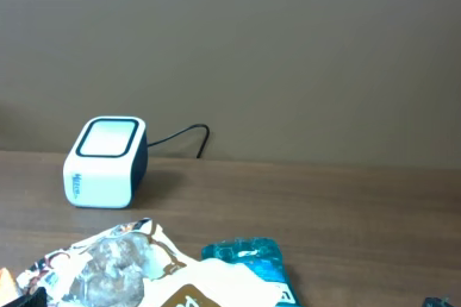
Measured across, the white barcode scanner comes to 11cm.
